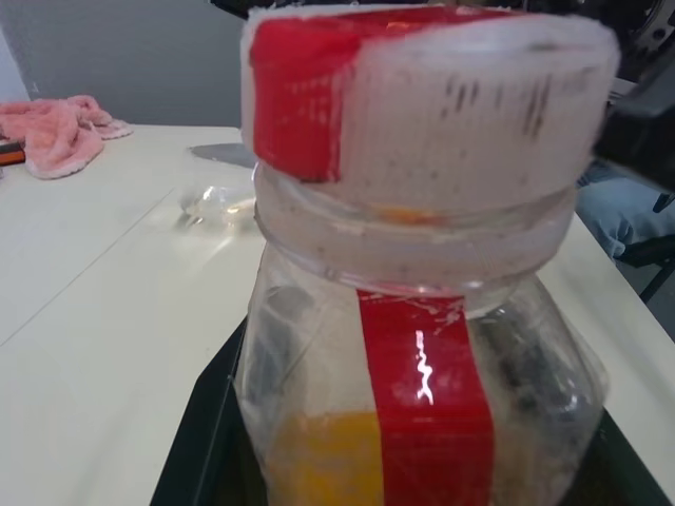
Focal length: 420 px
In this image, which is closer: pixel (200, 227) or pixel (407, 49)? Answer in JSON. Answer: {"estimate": "pixel (407, 49)"}
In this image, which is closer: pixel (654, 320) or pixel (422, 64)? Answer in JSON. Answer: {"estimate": "pixel (422, 64)"}
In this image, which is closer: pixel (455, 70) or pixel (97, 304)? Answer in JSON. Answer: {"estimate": "pixel (455, 70)"}
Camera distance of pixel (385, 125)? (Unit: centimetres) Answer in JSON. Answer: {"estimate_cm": 8}
